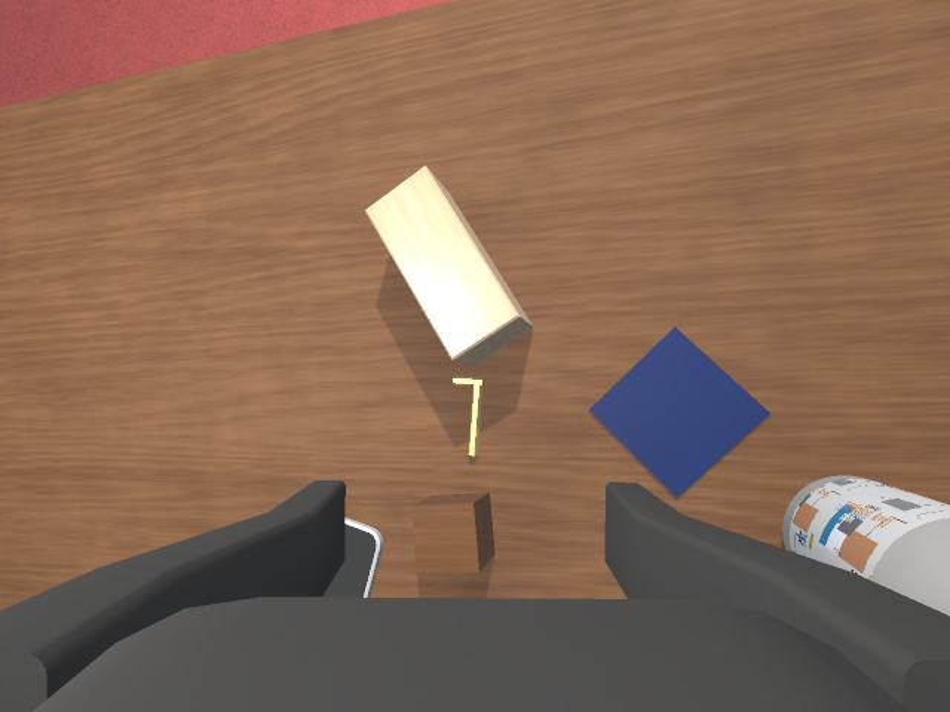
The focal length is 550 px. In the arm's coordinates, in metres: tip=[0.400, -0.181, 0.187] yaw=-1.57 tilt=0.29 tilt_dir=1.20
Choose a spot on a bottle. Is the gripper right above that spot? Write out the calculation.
Bottle: pixel (875, 536)
Where the gripper would land: (568, 449)
Error right in the image: about 0.134 m
Error up in the image: about -0.021 m
Image right, in the arm's axes = (cos(yaw), sin(yaw)) = (cos(-1.57), sin(-1.57)) = (0.001, -1.000)
Image up, in the arm's axes = (-sin(yaw), cos(yaw)) = (1.000, 0.001)
Move = error right * image right + error up * image up = 0.134 * (0.001, -1.000) + (-0.021) * (1.000, 0.001) = (-0.021, -0.134) m
New position = tip + move = (0.400, -0.181) + (-0.021, -0.134) = (0.379, -0.315) m
Length of the move = sqrt((-0.021)^2 + (-0.134)^2) = 0.136 m
Lined up (within 0.02 m)? 0.136 >= 0.02, so no
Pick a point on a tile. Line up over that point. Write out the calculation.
Tile: pixel (679, 411)
Where the gripper would land: (568, 449)
Error right in the image: about 0.069 m
Error up in the image: about 0.026 m
Image right, in the arm's axes = (cos(yaw), sin(yaw)) = (cos(-1.57), sin(-1.57)) = (0.001, -1.000)
Image up, in the arm's axes = (-sin(yaw), cos(yaw)) = (1.000, 0.001)
Move = error right * image right + error up * image up = 0.069 * (0.001, -1.000) + 0.026 * (1.000, 0.001) = (0.026, -0.069) m
New position = tip + move = (0.400, -0.181) + (0.026, -0.069) = (0.426, -0.250) m
Length of the move = sqrt(0.026^2 + (-0.069)^2) = 0.074 m
Lined up before moving (within 0.02 m)? 0.074 >= 0.02, so no
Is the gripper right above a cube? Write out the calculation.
Cube: pixel (453, 533)
Where the gripper would land: (568, 449)
Error right in the image: about -0.065 m
Error up in the image: about -0.049 m
Image right, in the arm's axes = (cos(yaw), sin(yaw)) = (cos(-1.57), sin(-1.57)) = (0.001, -1.000)
Image up, in the arm's axes = (-sin(yaw), cos(yaw)) = (1.000, 0.001)
Move = error right * image right + error up * image up = -0.065 * (0.001, -1.000) + (-0.049) * (1.000, 0.001) = (-0.049, 0.065) m
New position = tip + move = (0.400, -0.181) + (-0.049, 0.065) = (0.351, -0.116) m
Length of the move = sqrt((-0.049)^2 + 0.065^2) = 0.081 m
Lined up (within 0.02 m)? 0.081 >= 0.02, so no
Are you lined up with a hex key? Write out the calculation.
Hex key: pixel (475, 408)
Where the gripper would land: (568, 449)
Error right in the image: about -0.061 m
Error up in the image: about 0.027 m
Image right, in the arm's axes = (cos(yaw), sin(yaw)) = (cos(-1.57), sin(-1.57)) = (0.001, -1.000)
Image up, in the arm's axes = (-sin(yaw), cos(yaw)) = (1.000, 0.001)
Move = error right * image right + error up * image up = -0.061 * (0.001, -1.000) + 0.027 * (1.000, 0.001) = (0.027, 0.061) m
New position = tip + move = (0.400, -0.181) + (0.027, 0.061) = (0.427, -0.120) m
Length of the move = sqrt(0.027^2 + 0.061^2) = 0.067 m
Lined up (within 0.02 m)? 0.067 >= 0.02, so no
